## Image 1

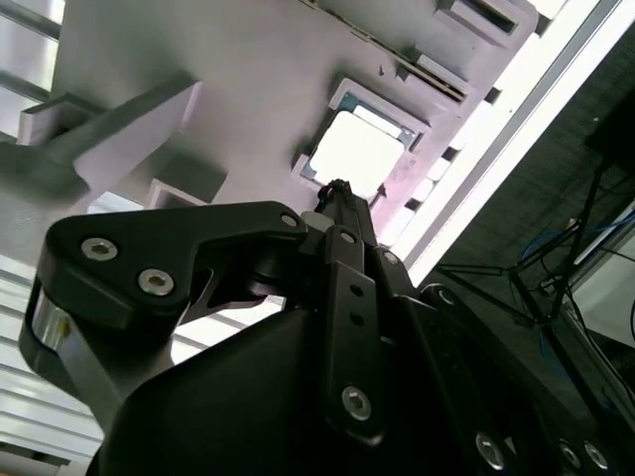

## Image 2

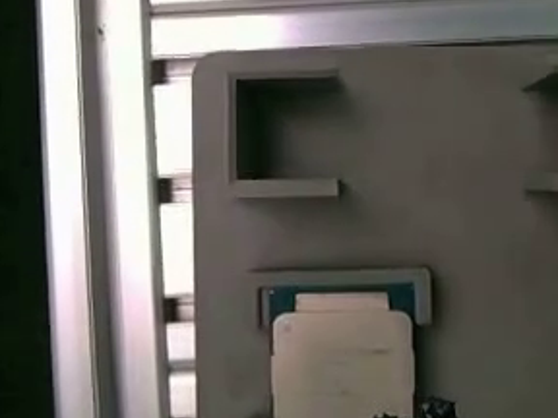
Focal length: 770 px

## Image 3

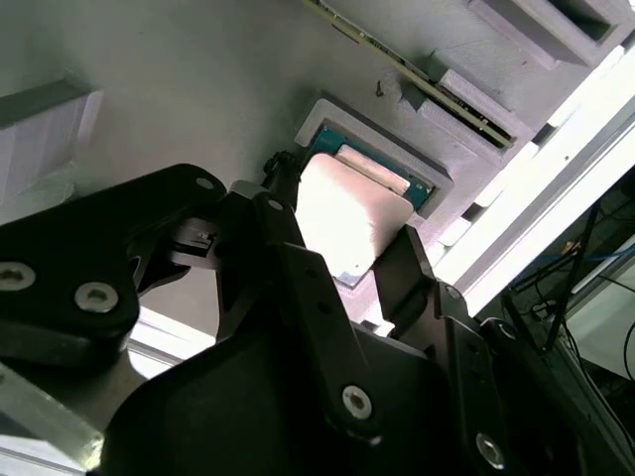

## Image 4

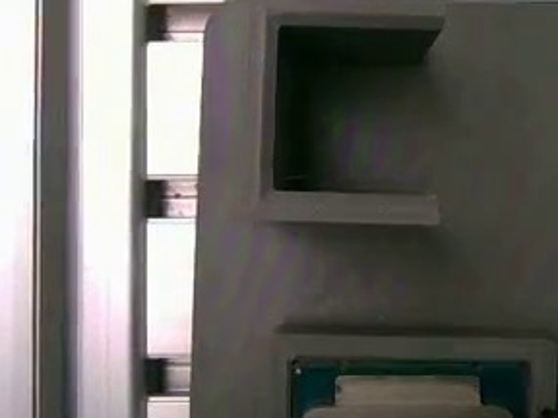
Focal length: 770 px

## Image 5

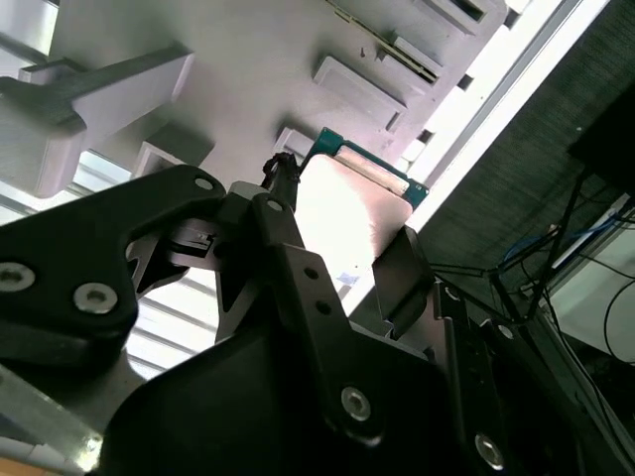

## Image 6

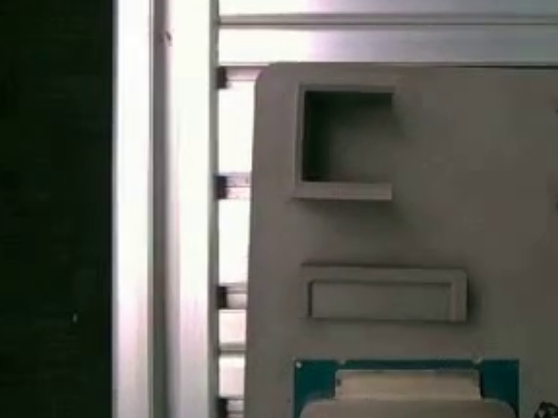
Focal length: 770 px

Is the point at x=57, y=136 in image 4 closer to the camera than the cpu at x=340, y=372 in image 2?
Yes
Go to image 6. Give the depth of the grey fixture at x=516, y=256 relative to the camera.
269 millimetres
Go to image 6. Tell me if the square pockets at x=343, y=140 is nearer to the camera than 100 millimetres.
No
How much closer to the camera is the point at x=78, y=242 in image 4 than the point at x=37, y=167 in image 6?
963 millimetres
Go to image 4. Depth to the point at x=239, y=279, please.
170 millimetres
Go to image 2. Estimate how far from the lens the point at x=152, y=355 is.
266 millimetres
